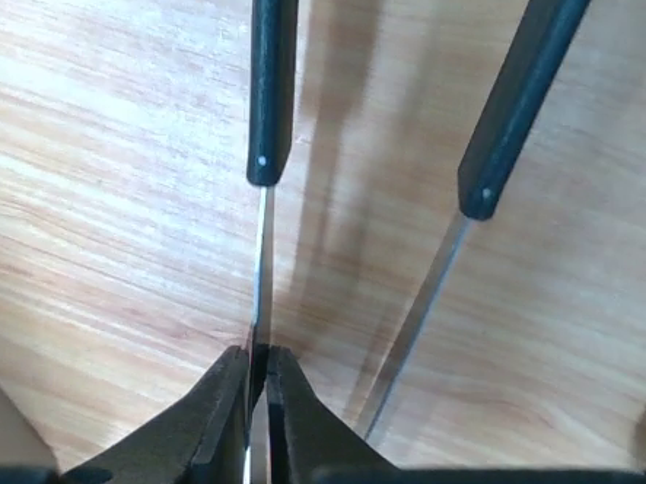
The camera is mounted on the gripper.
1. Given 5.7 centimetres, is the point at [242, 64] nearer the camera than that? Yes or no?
No.
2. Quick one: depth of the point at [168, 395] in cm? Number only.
16.3
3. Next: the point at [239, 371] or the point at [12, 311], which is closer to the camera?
point at [239, 371]
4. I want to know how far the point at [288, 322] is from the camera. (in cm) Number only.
14.6
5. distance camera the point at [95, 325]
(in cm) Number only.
15.8
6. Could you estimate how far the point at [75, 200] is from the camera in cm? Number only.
14.4
